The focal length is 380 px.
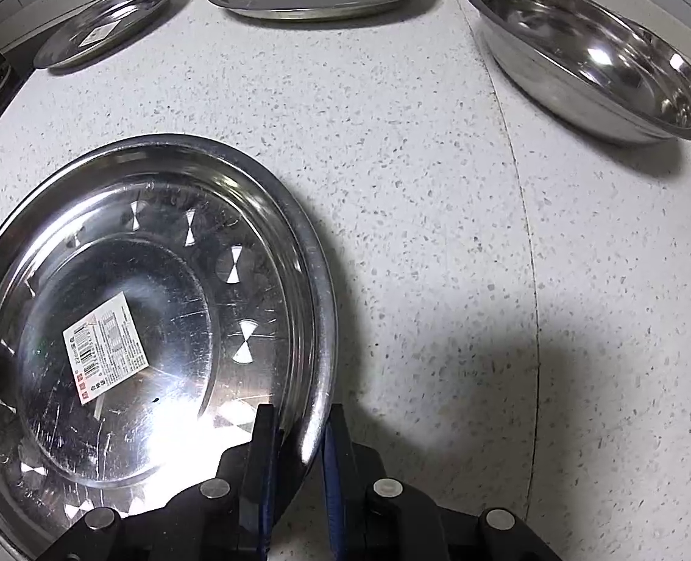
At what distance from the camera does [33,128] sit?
20.9cm

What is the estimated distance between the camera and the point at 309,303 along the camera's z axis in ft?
0.41

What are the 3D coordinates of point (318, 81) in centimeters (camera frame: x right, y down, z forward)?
(-1.2, -11.6, 19.6)

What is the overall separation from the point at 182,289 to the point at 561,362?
158mm

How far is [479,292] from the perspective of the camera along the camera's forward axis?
0.473ft

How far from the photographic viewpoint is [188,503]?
0.06 m

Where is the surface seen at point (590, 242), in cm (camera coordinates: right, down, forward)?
(12.0, -2.2, 15.4)

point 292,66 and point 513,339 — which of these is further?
point 292,66

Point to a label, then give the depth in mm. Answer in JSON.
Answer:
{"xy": [95, 37], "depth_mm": 263}

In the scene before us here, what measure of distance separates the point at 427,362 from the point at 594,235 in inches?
4.35

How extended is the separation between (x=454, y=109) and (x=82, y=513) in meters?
0.26

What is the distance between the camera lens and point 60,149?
19.2 cm

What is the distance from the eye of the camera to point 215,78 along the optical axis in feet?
0.67

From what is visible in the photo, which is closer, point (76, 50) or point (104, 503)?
point (104, 503)

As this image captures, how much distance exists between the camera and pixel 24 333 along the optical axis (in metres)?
0.14

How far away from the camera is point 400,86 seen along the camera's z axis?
0.19 metres

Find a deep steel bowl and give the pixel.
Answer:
[589,59]

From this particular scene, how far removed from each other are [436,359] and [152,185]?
150mm

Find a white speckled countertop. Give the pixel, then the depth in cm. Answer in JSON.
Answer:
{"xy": [413, 227], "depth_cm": 15.6}

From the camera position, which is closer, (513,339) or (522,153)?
(513,339)
